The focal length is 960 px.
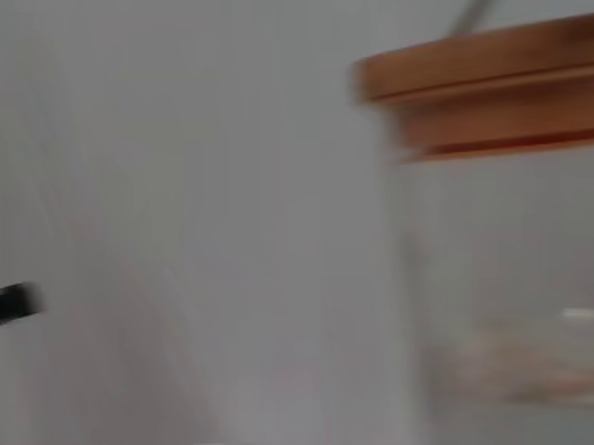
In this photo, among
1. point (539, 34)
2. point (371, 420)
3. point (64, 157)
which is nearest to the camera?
point (539, 34)

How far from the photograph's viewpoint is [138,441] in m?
1.192

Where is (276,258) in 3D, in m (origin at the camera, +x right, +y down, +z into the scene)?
(-0.019, 0.034, 0.888)

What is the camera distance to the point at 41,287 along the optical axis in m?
1.344

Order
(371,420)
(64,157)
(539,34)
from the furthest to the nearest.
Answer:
(64,157), (371,420), (539,34)

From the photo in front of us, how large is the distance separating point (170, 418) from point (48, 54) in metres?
0.464

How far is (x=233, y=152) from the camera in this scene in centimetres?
91.3

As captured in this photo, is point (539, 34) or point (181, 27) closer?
point (539, 34)

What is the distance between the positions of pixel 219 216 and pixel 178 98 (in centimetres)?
12.7

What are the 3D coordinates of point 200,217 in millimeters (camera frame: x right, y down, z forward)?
(-98, -5, 981)

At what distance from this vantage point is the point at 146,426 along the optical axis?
1169mm

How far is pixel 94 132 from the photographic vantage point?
3.715ft

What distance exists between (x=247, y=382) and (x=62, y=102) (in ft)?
1.453

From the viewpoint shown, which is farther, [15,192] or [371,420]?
[15,192]

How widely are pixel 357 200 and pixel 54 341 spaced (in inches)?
27.76

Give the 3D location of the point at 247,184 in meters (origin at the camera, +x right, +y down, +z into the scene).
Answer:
(-0.046, -0.036, 0.903)

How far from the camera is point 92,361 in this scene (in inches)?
49.44

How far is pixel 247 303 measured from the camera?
0.941 metres

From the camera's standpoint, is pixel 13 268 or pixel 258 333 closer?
pixel 258 333

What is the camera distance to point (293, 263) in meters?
0.869

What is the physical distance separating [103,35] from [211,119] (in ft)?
0.706

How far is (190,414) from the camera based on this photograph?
107.4 centimetres

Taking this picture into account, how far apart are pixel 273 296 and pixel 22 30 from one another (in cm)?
55.5
